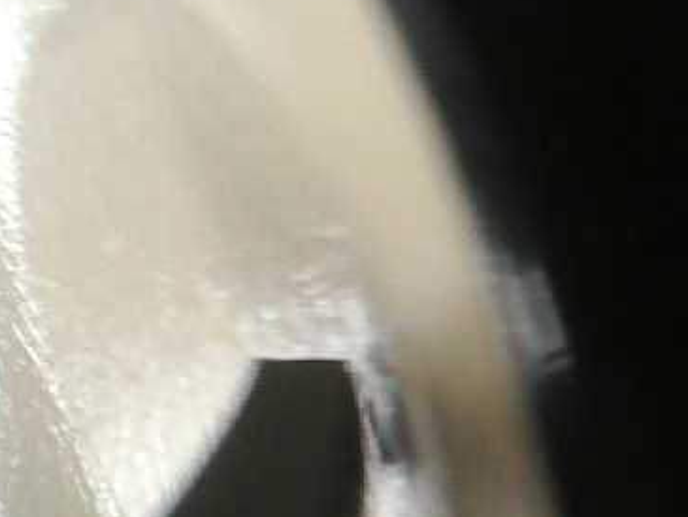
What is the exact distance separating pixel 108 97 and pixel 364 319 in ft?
0.192

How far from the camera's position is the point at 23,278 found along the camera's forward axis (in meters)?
0.179

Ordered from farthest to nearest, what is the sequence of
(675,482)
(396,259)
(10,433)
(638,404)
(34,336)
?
(10,433) → (34,336) → (638,404) → (396,259) → (675,482)

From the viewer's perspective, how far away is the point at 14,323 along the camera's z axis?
190mm

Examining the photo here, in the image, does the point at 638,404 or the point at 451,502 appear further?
the point at 638,404

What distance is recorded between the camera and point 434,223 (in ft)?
0.287

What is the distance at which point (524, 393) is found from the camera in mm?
84

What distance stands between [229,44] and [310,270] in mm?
28

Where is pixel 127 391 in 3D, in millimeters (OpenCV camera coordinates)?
(-36, 22, 164)

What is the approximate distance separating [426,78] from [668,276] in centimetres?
4.1

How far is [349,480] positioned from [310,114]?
0.040 m

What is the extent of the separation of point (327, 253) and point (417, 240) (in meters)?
0.022

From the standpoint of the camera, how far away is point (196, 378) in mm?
146

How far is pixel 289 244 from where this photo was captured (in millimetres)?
117

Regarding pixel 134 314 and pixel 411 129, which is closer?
pixel 411 129

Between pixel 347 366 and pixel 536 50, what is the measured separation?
2.07 inches

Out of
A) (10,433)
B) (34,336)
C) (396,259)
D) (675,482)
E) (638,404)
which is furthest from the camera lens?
(10,433)

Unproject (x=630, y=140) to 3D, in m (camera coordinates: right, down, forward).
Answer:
(0.037, -0.015, 0.117)

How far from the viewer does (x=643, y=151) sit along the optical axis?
0.117 metres

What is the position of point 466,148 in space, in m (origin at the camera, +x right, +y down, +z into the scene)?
(0.016, -0.015, 0.124)

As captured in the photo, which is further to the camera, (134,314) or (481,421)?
(134,314)

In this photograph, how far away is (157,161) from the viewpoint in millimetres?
135

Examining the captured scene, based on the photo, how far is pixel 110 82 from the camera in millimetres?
137
